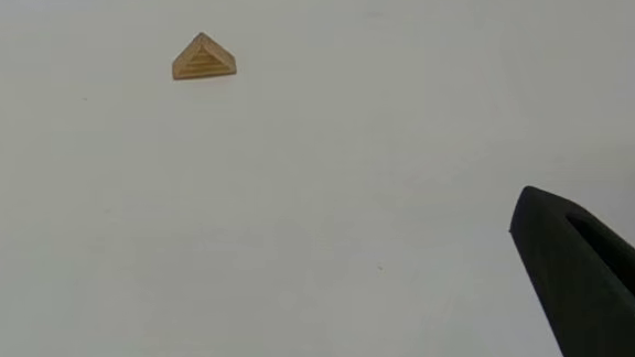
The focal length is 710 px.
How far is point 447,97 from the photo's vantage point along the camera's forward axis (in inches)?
20.31

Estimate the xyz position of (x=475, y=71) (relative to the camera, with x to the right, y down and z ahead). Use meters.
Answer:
(0.109, -0.075, 0.541)

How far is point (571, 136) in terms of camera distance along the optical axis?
0.483 metres

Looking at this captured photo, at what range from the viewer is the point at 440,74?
538 millimetres

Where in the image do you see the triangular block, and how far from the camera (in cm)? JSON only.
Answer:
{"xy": [203, 57], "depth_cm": 52.6}

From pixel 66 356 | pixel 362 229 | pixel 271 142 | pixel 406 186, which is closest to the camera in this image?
pixel 66 356

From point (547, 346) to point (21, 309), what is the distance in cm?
26.6

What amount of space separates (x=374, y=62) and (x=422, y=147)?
105mm

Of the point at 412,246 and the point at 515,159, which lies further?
the point at 515,159

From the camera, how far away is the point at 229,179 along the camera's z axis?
0.444m

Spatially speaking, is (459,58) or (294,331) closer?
(294,331)

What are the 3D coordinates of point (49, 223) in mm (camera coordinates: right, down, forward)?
(-162, 26, 410)

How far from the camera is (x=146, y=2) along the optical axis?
0.625 m

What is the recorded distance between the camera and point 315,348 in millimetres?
347

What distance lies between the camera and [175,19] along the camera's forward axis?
60.3cm

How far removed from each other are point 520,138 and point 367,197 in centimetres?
11.4

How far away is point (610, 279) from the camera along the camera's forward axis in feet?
0.336

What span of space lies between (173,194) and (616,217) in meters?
0.253
